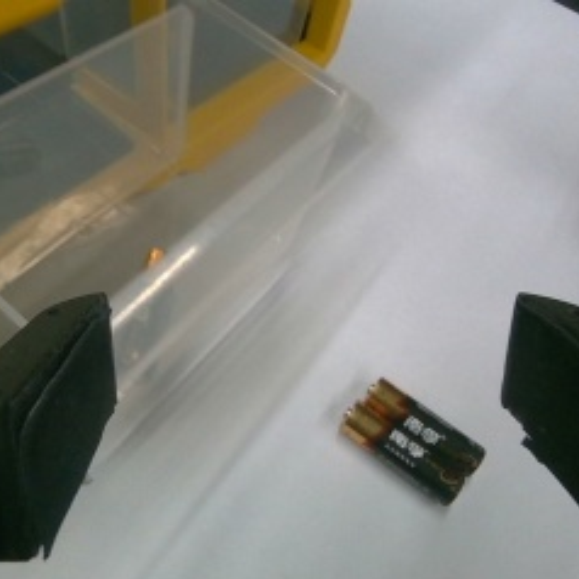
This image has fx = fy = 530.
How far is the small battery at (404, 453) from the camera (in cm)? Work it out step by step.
Physical span ≈ 5.1 cm
Opposite edges: (346, 412), (459, 493)
Span in pixels = √((459 − 346)² + (493 − 412)²) = 139 px
Distance = focal length × physical span ÷ span in pixels = 530 × 5.1 ÷ 139 = 19.4 cm
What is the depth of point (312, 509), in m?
0.198
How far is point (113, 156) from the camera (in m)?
0.201
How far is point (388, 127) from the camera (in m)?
0.314
